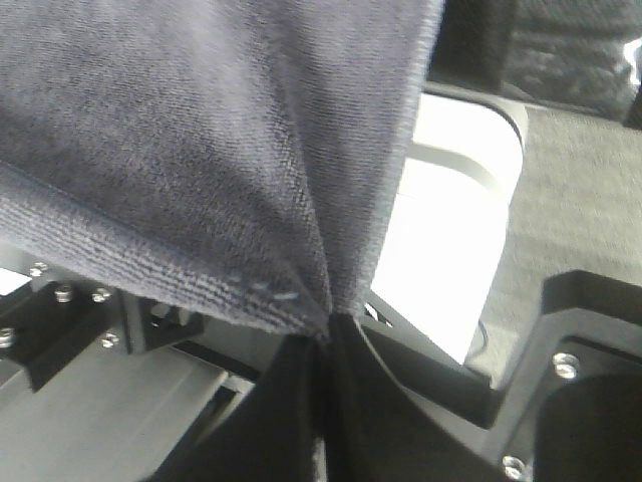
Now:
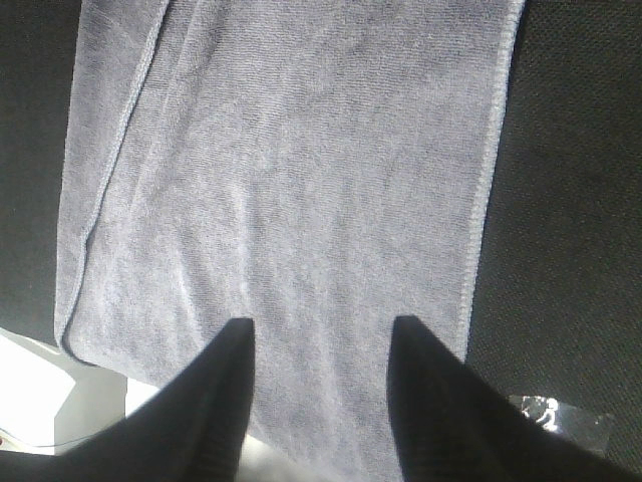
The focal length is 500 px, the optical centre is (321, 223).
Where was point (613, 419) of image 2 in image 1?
out of view
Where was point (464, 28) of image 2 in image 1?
out of view
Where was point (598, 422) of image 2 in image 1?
out of view
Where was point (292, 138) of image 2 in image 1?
out of view
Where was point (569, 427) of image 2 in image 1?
out of view
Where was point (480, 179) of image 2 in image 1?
out of view
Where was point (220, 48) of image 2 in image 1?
out of view
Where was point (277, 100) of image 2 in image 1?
out of view
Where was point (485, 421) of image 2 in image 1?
on the gripper
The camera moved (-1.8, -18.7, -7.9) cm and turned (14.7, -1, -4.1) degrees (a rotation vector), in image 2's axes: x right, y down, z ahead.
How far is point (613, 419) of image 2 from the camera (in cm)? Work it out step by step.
In image 1: out of view, so can't triangulate
Depth ≈ 22.9 cm
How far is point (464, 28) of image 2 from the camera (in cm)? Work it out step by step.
In image 1: out of view, so can't triangulate
Depth ≈ 21.5 cm
